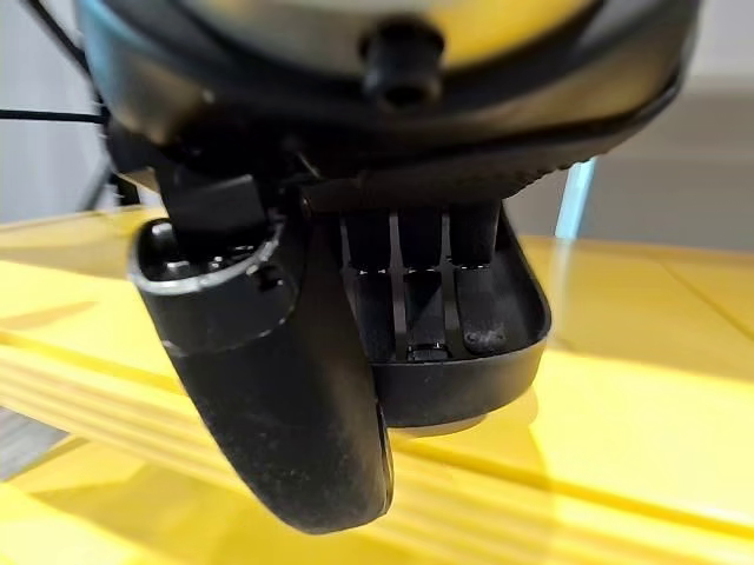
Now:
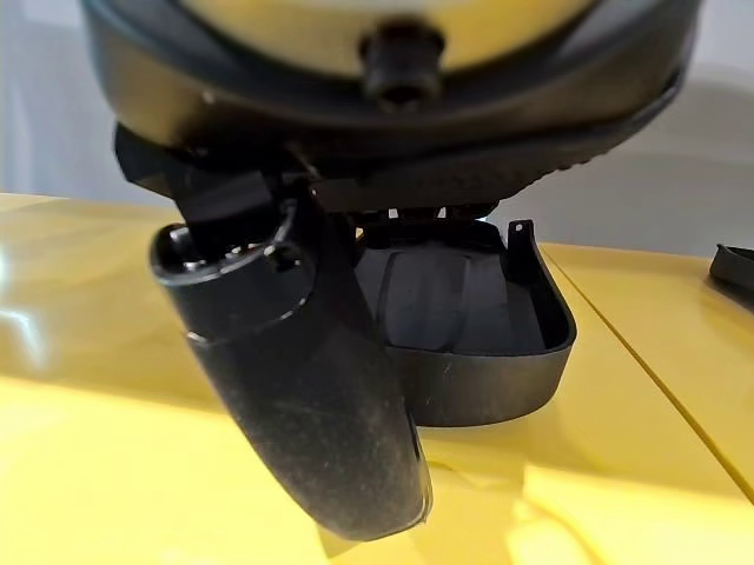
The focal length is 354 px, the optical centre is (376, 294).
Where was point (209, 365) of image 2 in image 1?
on the gripper
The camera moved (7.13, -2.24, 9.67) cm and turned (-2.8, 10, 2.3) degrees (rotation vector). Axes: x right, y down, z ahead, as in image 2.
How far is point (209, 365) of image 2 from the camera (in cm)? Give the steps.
Same point in image 1: it moves with the camera, so can't triangulate
Estimated depth ≈ 6.4 cm
